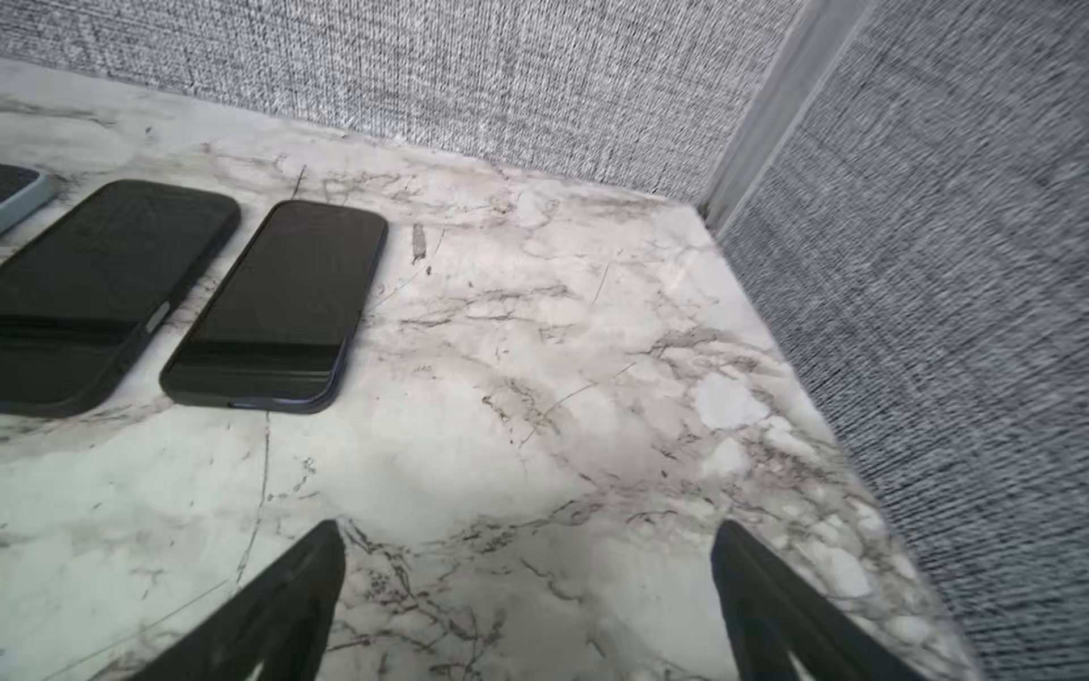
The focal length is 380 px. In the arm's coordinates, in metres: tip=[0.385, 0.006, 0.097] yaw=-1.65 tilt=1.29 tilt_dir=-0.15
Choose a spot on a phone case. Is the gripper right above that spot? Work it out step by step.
Phone case: at (96, 391)
Where the gripper would land: (474, 621)
Offset right in the image ≈ -0.170 m
Offset up in the image ≈ 0.068 m
Image right, in the arm's axes = (cos(yaw), sin(yaw)) = (cos(-1.65), sin(-1.65)) = (-0.079, -0.997)
Image up, in the arm's axes = (-sin(yaw), cos(yaw)) = (0.997, -0.079)
Move = offset right × image right + offset up × image up = -0.170 × (-0.079, -0.997) + 0.068 × (0.997, -0.079) = (0.081, 0.164) m
Target = tip + move = (0.385, 0.006) + (0.081, 0.164) = (0.466, 0.170) m
Distance to move = √(0.081² + 0.164²) = 0.183 m
Lined up (within 0.02 m)? 0.183 ≥ 0.02, so no
